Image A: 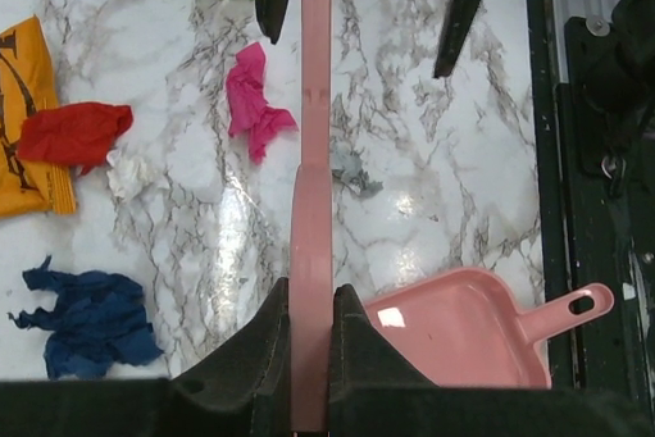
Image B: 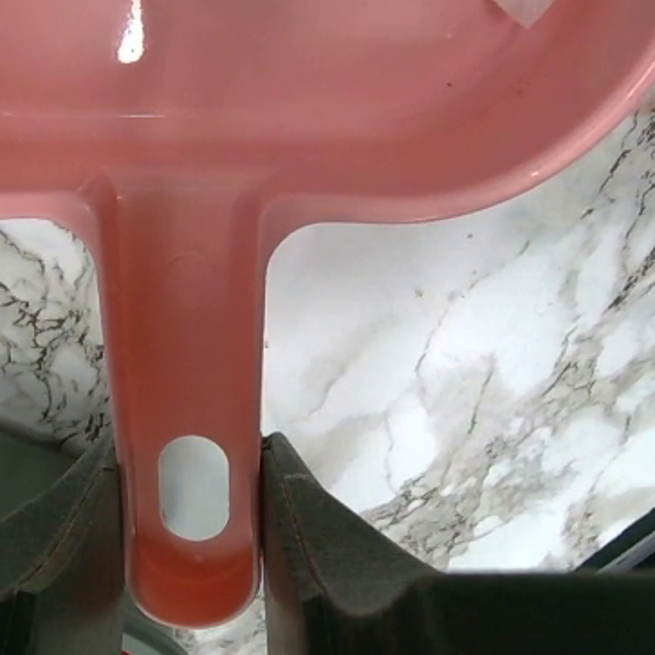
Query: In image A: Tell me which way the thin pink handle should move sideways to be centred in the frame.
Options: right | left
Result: left
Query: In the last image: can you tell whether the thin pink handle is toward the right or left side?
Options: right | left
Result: left
